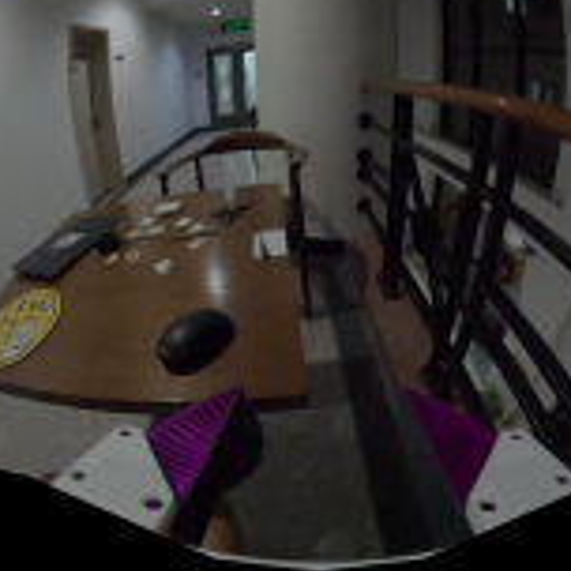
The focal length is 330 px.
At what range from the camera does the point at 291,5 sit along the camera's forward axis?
3.954 ft

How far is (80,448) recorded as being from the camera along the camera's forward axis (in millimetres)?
1002

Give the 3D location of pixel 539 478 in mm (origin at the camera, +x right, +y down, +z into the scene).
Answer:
(74, 61, 62)

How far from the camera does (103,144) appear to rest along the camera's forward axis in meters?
3.282

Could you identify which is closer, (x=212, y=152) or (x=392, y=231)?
(x=392, y=231)

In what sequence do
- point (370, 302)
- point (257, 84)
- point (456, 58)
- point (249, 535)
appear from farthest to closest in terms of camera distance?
point (456, 58) → point (257, 84) → point (370, 302) → point (249, 535)

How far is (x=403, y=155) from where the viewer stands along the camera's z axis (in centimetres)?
106.2

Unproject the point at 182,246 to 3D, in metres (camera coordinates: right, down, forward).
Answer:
(-0.212, -0.078, 0.645)

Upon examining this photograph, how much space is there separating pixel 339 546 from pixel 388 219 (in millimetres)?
1195

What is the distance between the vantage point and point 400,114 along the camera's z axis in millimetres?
1006

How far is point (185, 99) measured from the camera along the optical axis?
5747 mm

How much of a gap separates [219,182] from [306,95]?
2246 mm

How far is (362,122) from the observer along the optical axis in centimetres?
151.1

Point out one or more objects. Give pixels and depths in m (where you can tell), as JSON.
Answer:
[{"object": "yellow round disc", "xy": [20, 328]}, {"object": "curved railing", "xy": [520, 212], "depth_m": 0.491}]

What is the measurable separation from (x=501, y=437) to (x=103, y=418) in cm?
145.0

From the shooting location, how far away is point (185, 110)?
19.222 ft

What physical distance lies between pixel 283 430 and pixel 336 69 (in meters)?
1.636

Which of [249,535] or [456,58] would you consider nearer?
[249,535]
